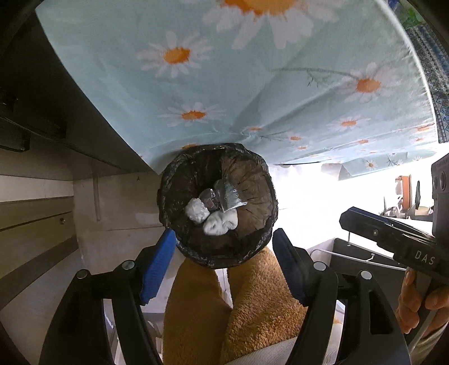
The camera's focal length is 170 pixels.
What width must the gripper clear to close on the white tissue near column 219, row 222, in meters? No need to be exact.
0.06
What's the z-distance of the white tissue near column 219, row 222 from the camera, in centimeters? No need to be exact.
40
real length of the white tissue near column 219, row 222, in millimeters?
84
